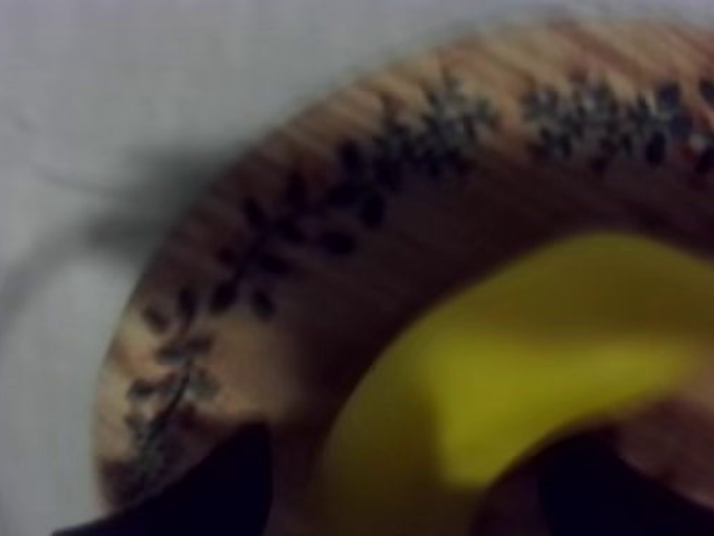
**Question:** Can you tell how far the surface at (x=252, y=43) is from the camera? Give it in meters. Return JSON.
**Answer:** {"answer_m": 0.132}

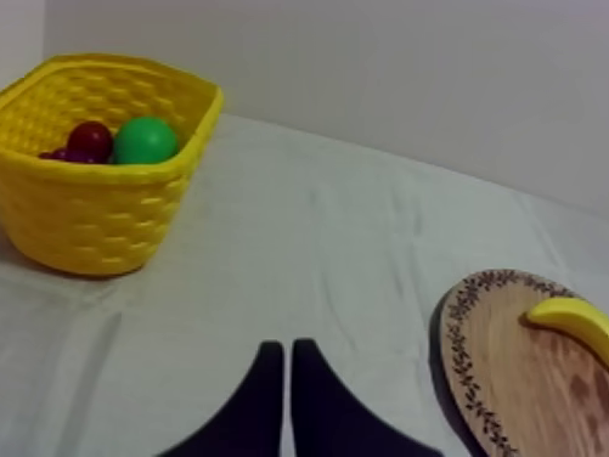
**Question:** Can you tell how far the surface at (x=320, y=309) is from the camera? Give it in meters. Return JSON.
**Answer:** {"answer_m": 0.393}

